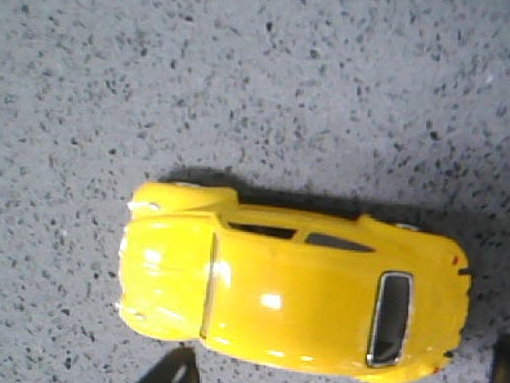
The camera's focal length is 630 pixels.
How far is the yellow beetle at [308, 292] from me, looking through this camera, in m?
0.168
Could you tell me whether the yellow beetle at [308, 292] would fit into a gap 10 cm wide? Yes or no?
Yes
